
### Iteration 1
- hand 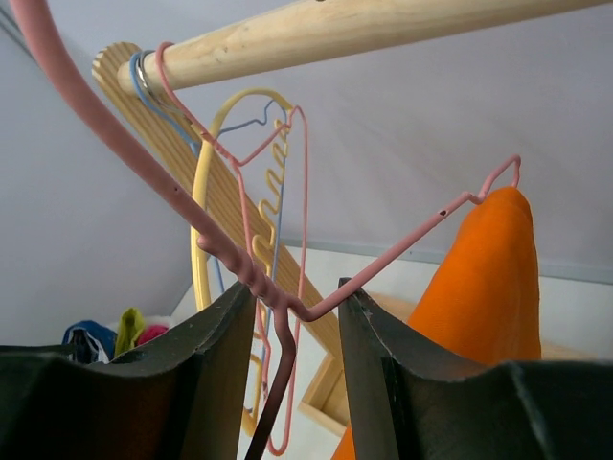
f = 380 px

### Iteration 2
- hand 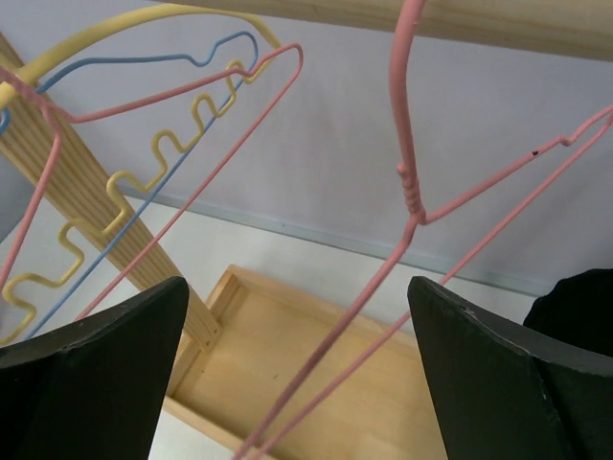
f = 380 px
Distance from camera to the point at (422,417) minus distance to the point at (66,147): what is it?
24.3 centimetres
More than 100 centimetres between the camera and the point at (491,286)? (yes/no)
no
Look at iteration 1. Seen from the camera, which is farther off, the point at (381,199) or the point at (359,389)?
the point at (381,199)
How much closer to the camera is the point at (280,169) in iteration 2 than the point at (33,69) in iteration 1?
15.4 centimetres
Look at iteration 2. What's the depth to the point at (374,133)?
48.6 centimetres
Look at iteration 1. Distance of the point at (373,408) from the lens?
8.3 centimetres
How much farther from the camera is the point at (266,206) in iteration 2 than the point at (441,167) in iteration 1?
14.4 centimetres
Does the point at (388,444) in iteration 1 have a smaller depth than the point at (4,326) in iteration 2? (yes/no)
yes
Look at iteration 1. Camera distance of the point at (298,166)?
72.1 centimetres
